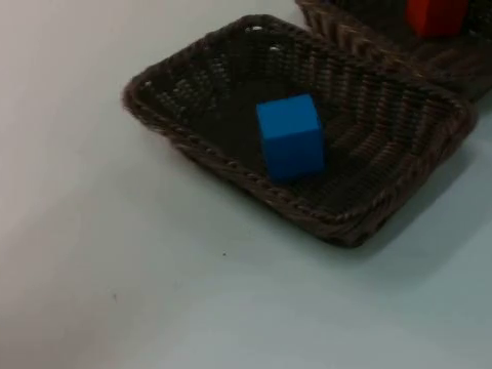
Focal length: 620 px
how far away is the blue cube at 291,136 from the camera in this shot 20.8 in.
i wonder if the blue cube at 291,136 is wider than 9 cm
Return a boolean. False
